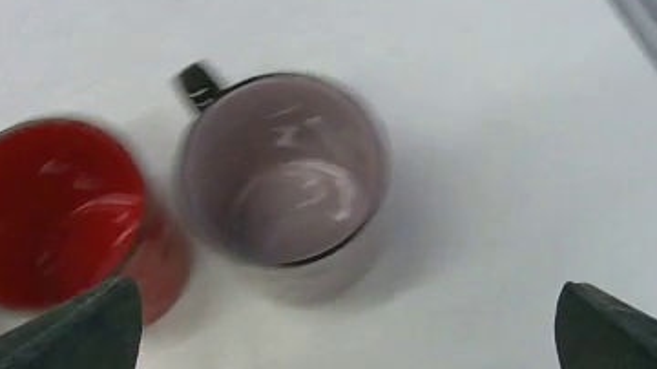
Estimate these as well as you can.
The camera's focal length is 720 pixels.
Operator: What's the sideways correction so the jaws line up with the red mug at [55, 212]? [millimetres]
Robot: From here, 150 millimetres to the left.
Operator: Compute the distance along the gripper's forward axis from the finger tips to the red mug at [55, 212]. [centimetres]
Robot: 14.6 centimetres more.
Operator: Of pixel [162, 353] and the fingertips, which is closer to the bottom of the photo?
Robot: Pixel [162, 353] is nearer the bottom of the photo than the fingertips.
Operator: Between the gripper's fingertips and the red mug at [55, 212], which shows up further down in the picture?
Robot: In the picture, the gripper's fingertips appear further down.
